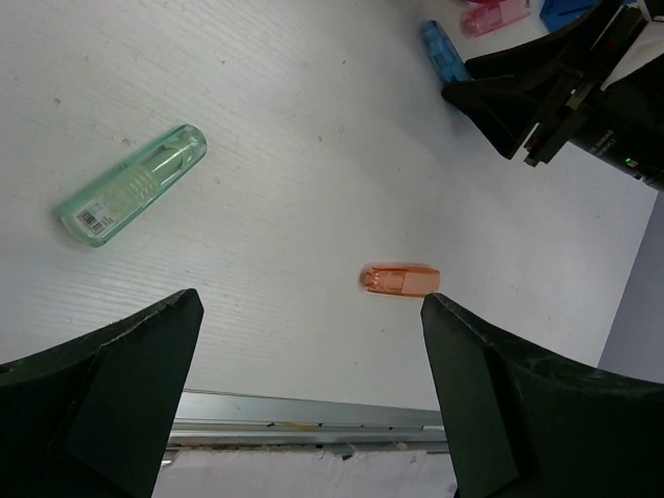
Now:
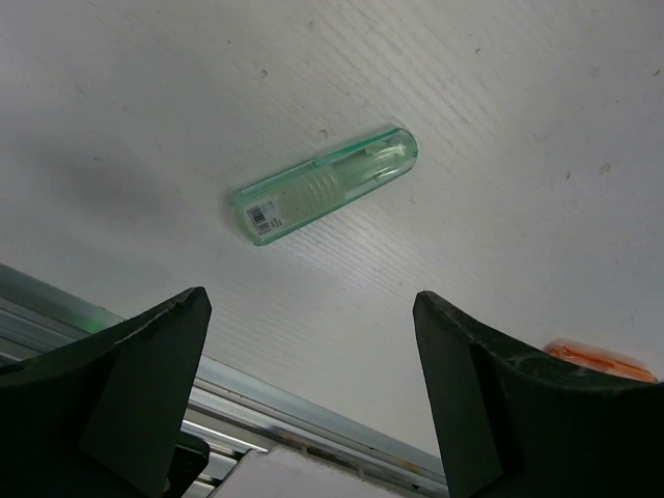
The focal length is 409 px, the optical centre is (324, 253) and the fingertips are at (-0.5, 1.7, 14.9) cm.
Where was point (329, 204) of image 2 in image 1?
[149, 195]
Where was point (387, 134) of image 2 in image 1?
[177, 130]
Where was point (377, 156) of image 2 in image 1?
[175, 148]
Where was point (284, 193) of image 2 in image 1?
[107, 193]
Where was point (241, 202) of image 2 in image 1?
[69, 211]
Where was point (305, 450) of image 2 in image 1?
[209, 447]
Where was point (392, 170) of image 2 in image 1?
[191, 158]
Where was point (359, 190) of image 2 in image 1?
[170, 179]
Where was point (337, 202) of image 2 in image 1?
[156, 192]
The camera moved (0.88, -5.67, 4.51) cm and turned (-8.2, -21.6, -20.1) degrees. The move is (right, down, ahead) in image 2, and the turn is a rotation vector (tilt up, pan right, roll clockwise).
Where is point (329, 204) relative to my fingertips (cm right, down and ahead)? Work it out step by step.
Same point in image 1: (149, 195)
Lens distortion: small
Without the rotation = (149, 195) rotated by (8.2, 21.6, 20.1) degrees = (346, 112)
Shift in y = 112 - 204 = -92 px
Pixels from centre = 112 - 253 = -141 px
Depth = (focal length * move down - pixels from centre * move ahead) / shift = (409 * (-5.67) - (-141) * 4.51) / (-92) = (-2319.03 - (-635.91)) / (-92) = -1683.12 / (-92) = 18.3 cm
Right of the camera = (x - centre x) * depth / focal length = (329 - 324) * 18.3 / 409 = 0.2 cm
Down from the camera = (y - centre y) * depth / focal length = (204 - 253) * 18.3 / 409 = -2.2 cm
From the fingertips = (right, down, depth) - fingertips = (0.2, -2.2, 18.3) - (-0.5, 1.7, 14.9) = (0.7, -3.9, 3.4) cm
Would the fingertips close on that exact spot? no
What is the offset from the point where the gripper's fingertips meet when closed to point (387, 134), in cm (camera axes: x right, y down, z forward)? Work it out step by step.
Same point in image 1: (177, 130)
Lens distortion: small
Without the rotation = (177, 130) rotated by (8.2, 21.6, 20.1) degrees = (392, 52)
Shift in y = 52 - 134 = -82 px
Pixels from centre = 52 - 253 = -201 px
Depth = (focal length * move down - pixels from centre * move ahead) / shift = (409 * (-5.67) - (-201) * 4.51) / (-82) = (-2319.03 - (-906.51)) / (-82) = -1412.52 / (-82) = 17.2 cm
Right of the camera = (x - centre x) * depth / focal length = (387 - 324) * 17.2 / 409 = 2.6 cm
Down from the camera = (y - centre y) * depth / focal length = (134 - 253) * 17.2 / 409 = -5.0 cm
From the fingertips = (right, down, depth) - fingertips = (2.6, -5.0, 17.2) - (-0.5, 1.7, 14.9) = (3.1, -6.7, 2.3) cm
Would the fingertips close on that exact spot? no
